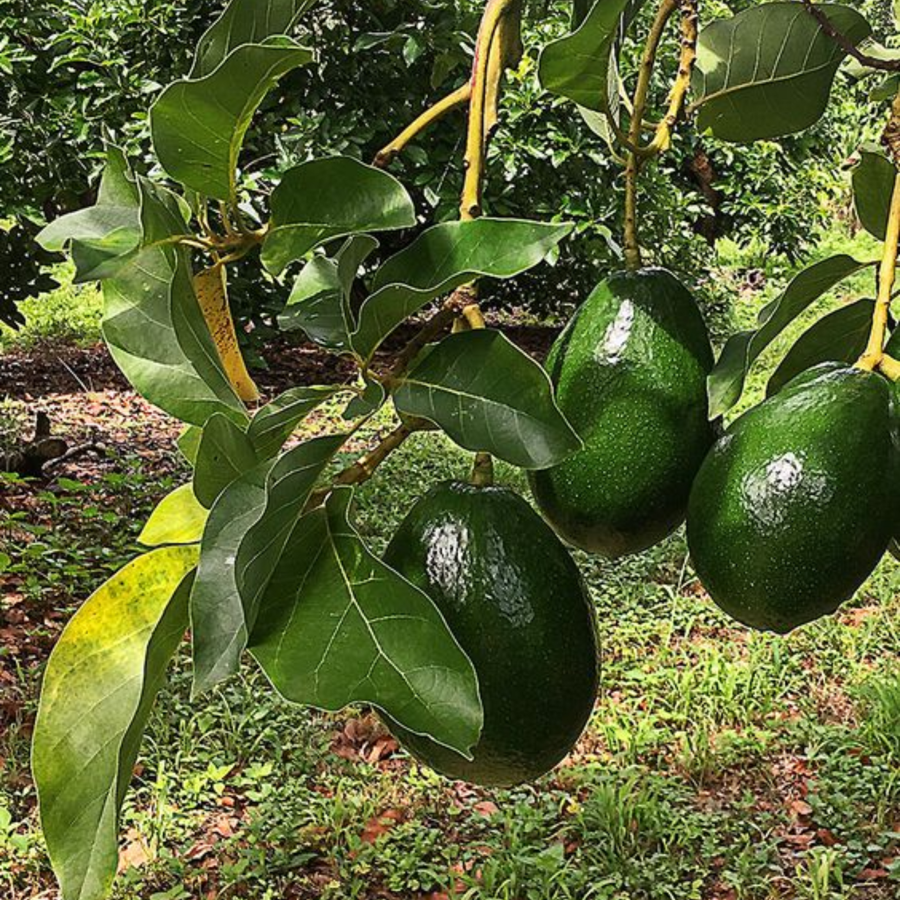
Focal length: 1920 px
How wide do my fingers need to spread to hold the green avocado at (503, 627)? Give it in m. Digits only.
=> 0.110
Across, is the green leaf at (362, 633) bigger than 0.04 m?
=> yes
